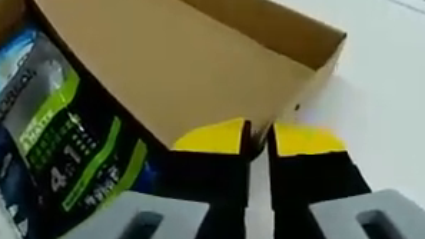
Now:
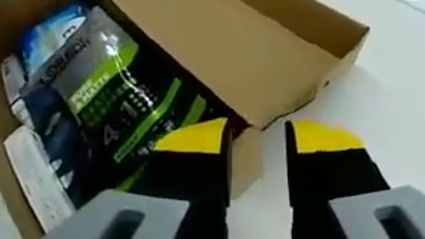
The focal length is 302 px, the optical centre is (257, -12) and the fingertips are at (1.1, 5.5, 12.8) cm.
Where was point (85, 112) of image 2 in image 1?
[32, 154]
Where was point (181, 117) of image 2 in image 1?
[124, 162]
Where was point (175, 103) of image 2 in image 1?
[117, 146]
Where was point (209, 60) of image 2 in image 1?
[163, 85]
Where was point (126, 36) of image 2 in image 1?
[69, 67]
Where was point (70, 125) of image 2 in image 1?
[20, 168]
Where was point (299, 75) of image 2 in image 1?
[264, 98]
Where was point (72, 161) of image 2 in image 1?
[26, 207]
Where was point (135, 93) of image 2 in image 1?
[78, 133]
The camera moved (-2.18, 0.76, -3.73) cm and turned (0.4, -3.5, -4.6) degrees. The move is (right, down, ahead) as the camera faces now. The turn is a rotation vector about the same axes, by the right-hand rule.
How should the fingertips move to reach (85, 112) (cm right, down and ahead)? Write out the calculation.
In image 1: (32, 154)
Lens distortion: too large to triangulate
Depth by eye ~ 17.8 cm
Right of the camera ~ -12.3 cm
Down from the camera ~ 8.9 cm
From the fingertips = (right, down, depth) - fingertips = (-12.3, 8.9, 17.8) - (1.1, 5.5, 12.8) = (-13.4, 3.4, 5.0) cm
Between the fingers? no
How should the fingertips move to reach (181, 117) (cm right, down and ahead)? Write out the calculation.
In image 1: (124, 162)
Lens distortion: too large to triangulate
Depth by eye ~ 16.8 cm
Right of the camera ~ -4.6 cm
Down from the camera ~ 7.8 cm
From the fingertips = (right, down, depth) - fingertips = (-4.6, 7.8, 16.8) - (1.1, 5.5, 12.8) = (-5.7, 2.3, 4.0) cm
Between the fingers? no
